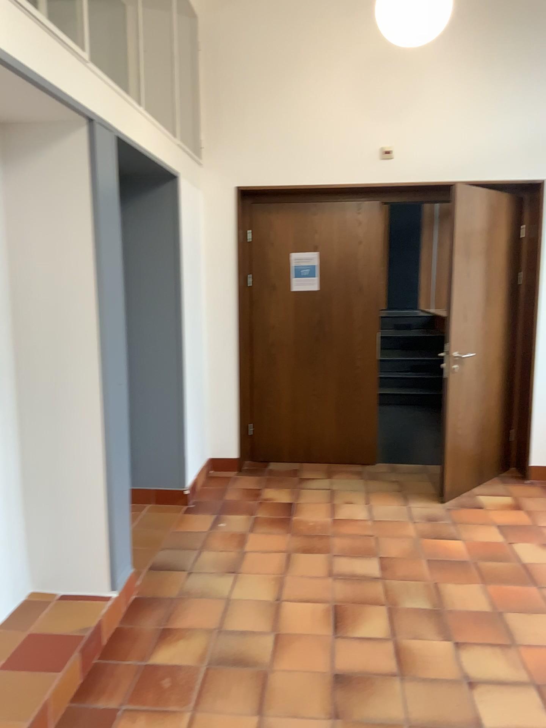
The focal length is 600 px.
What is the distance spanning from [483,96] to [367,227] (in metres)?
1.20

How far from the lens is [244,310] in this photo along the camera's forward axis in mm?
4852

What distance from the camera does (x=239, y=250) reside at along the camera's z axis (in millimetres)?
4762

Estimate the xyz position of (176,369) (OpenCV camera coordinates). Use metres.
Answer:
(-0.64, 0.09, 4.03)

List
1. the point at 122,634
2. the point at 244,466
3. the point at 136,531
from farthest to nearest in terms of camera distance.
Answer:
the point at 244,466 > the point at 136,531 > the point at 122,634

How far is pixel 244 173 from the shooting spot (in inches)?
176

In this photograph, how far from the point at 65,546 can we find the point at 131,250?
6.38 feet

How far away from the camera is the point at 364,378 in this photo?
15.9 ft

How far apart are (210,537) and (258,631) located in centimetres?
100

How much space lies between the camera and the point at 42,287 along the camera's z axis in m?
2.58

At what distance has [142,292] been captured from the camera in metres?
3.97

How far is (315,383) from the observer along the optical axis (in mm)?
4895

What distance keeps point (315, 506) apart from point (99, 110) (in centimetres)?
273

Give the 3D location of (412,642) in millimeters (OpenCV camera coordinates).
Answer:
(585, 1194, 2518)

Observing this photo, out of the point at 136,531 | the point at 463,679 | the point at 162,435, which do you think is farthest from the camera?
the point at 162,435

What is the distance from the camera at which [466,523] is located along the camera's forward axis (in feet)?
12.3

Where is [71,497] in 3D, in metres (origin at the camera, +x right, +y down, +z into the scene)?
(-0.89, 0.63, 2.69)

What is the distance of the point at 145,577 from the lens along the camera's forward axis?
3.05 meters

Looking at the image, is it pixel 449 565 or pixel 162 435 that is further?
pixel 162 435

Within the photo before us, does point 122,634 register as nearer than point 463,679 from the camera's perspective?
No

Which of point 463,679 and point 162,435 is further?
point 162,435

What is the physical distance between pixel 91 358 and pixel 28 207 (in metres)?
0.68

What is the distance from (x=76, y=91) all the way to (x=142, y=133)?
2.44 feet
